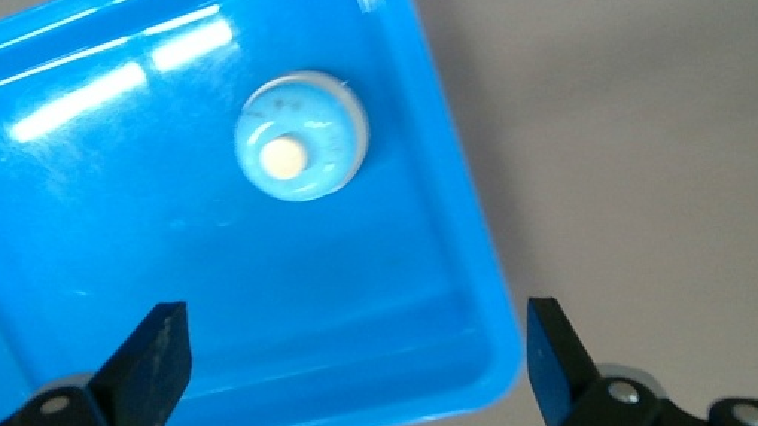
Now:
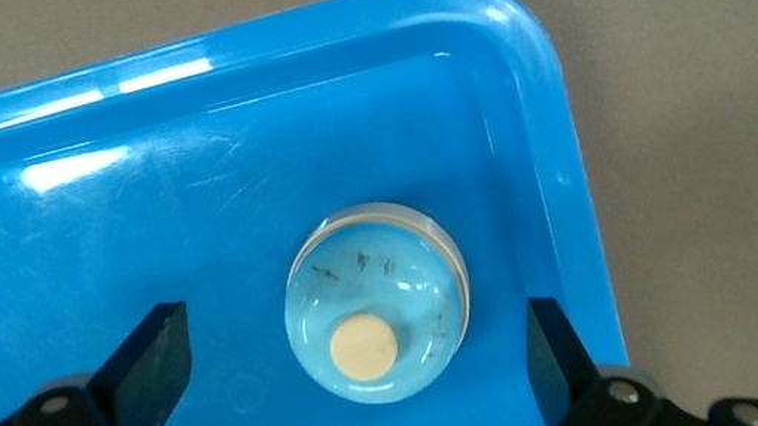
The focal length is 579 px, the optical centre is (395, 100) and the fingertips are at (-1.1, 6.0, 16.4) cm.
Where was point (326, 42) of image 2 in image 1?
out of view
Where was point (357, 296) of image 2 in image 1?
[278, 127]
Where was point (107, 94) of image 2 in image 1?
[101, 6]
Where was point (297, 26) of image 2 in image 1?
out of view
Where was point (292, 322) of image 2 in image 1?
[238, 149]
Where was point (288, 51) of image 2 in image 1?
out of view
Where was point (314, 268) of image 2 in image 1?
[249, 113]
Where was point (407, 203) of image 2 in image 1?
[316, 68]
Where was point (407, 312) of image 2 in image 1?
[311, 134]
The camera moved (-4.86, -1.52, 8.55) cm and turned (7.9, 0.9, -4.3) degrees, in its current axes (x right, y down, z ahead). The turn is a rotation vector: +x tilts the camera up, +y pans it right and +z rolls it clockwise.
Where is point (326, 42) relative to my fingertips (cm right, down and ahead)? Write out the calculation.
In image 1: out of view, so can't triangulate
Depth: about 17.4 cm
Right of the camera = (x - centre x) * depth / focal length = (326 - 395) * 17.4 / 579 = -2.1 cm
Down from the camera = (y - centre y) * depth / focal length = (42 - 100) * 17.4 / 579 = -1.7 cm
From the fingertips = (right, down, depth) - fingertips = (-2.1, -1.7, 17.4) - (-1.1, 6.0, 16.4) = (-1.0, -7.7, 1.0) cm
Between the fingers? no
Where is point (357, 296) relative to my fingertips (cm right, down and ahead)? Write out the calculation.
In image 1: (278, 127)
Lens distortion: small
With the camera's turn undone = (278, 127) rotated by (-7.9, -0.9, 4.3) degrees = (262, 199)
Shift in y = 199 - 296 = -97 px
Pixels from centre = 199 - 100 = 99 px
Depth = (focal length * move down - pixels from centre * move ahead) / shift = (579 * (-1.52) - 99 * 8.55) / (-97) = (-880.08 - 846.45) / (-97) = -1726.53 / (-97) = 17.8 cm
Right of the camera = (x - centre x) * depth / focal length = (357 - 395) * 17.8 / 579 = -1.2 cm
Down from the camera = (y - centre y) * depth / focal length = (296 - 100) * 17.8 / 579 = 6.0 cm
From the fingertips = (right, down, depth) - fingertips = (-1.2, 6.0, 17.8) - (-1.1, 6.0, 16.4) = (-0.1, 0.0, 1.4) cm
Between the fingers? maybe
